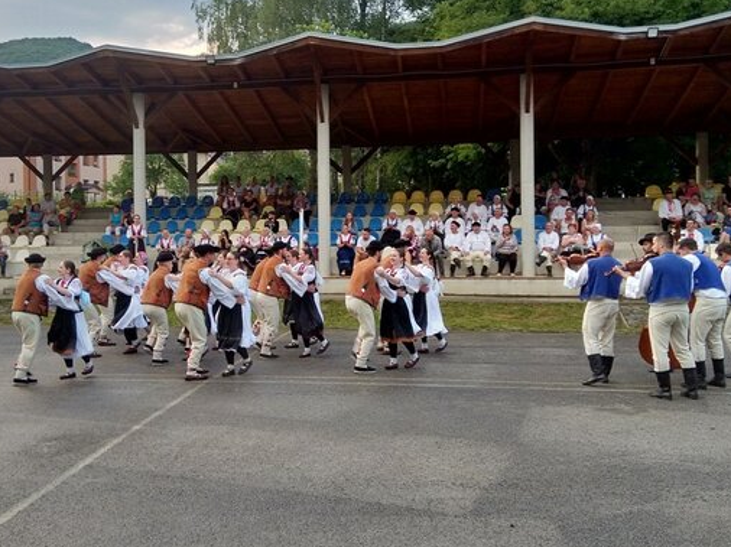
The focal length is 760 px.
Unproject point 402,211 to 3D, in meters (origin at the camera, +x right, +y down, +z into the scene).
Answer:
(1.10, -1.85, 22.63)

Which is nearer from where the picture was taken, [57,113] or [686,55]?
[686,55]

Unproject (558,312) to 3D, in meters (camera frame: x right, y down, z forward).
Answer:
(4.17, 0.84, 16.40)

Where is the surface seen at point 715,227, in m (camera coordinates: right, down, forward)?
(8.87, -1.17, 19.16)

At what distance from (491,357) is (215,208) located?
14.8 m

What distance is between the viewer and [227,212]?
2418 cm

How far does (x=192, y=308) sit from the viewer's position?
10329mm

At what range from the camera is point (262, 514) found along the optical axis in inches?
203

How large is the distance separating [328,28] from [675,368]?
2291 centimetres

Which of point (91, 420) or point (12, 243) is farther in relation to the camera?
point (12, 243)

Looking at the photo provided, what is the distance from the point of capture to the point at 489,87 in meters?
19.5

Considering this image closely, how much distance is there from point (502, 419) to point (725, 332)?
4256 millimetres

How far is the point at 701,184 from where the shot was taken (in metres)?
24.3

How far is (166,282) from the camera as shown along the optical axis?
1196cm

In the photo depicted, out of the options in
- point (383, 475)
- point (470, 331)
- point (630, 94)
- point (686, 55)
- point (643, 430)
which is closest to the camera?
point (383, 475)

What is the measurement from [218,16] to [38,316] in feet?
92.2

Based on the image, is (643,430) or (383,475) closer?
(383,475)

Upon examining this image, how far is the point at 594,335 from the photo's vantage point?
9.77 metres

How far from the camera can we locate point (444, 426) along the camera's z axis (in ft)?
24.9

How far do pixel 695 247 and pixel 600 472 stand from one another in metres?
4.39

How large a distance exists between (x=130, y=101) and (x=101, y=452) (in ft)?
51.2

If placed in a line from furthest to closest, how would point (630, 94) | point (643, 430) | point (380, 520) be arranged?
point (630, 94), point (643, 430), point (380, 520)

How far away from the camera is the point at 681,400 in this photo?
8.80 meters
